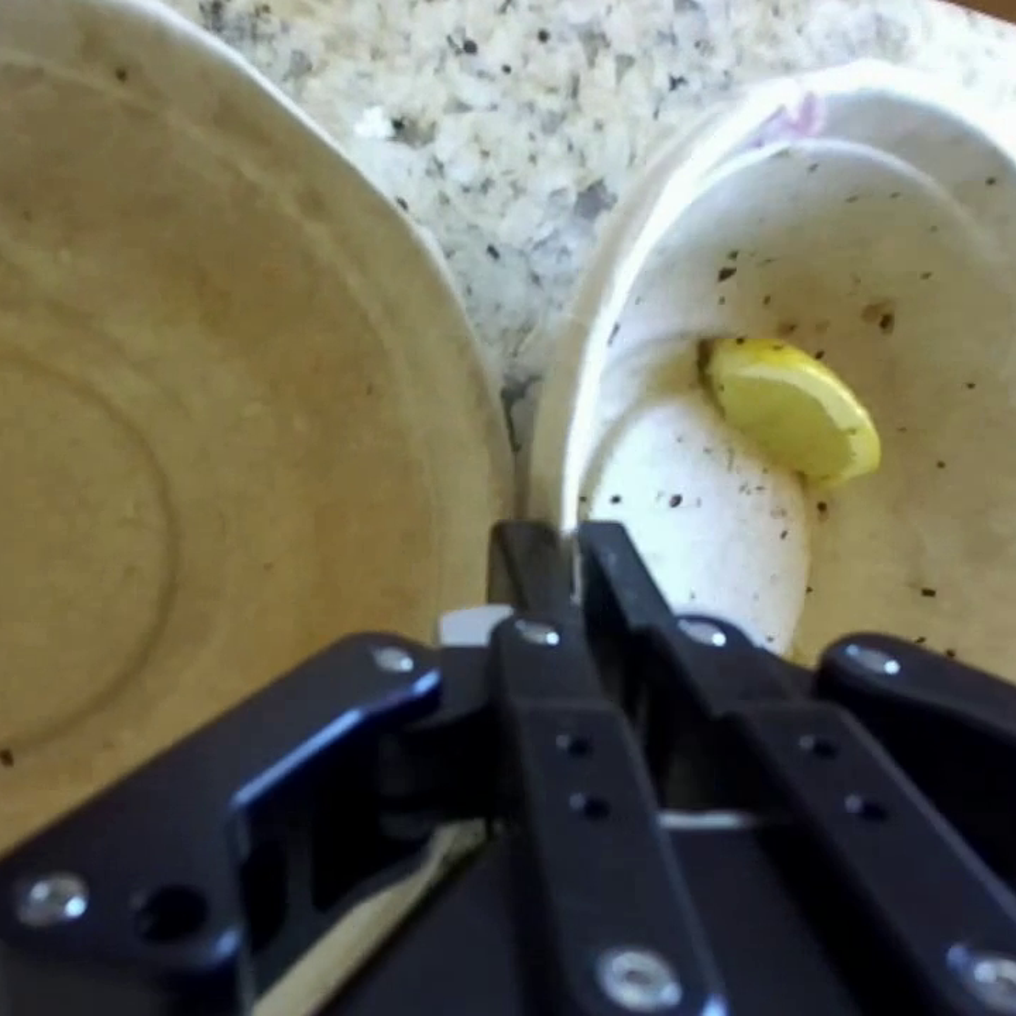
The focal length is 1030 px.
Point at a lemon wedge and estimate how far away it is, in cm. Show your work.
Position in the image: (800, 412)
Edges: (709, 340), (868, 472)
Span in pixels = √((868 - 709)² + (472 - 340)²) = 207 px
Actual span ≈ 5.5 cm
Distance = focal length × actual span / span in pixels = 1030 × 5.5 / 207 = 27.4 cm
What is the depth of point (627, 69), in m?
0.282
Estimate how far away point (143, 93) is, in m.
0.191
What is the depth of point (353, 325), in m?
0.212
